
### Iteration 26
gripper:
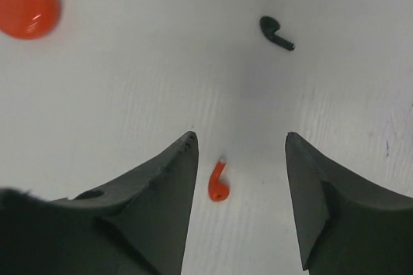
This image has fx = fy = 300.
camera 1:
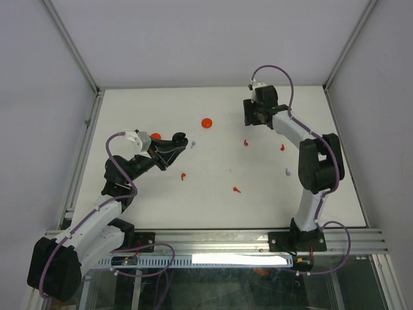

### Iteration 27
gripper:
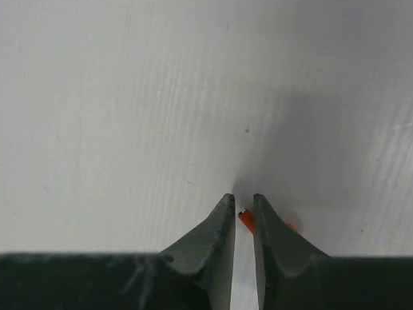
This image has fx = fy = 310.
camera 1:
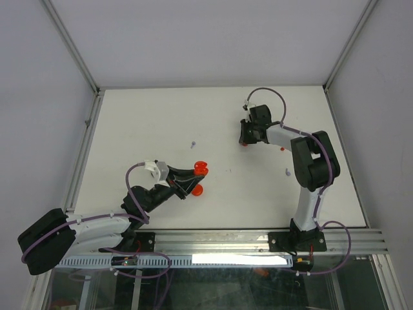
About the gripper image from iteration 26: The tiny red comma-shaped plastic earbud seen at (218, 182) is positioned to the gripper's left.
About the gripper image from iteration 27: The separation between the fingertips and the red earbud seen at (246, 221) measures 1.2 cm.
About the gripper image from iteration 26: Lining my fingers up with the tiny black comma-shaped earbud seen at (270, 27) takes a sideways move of 2.0 cm to the right.
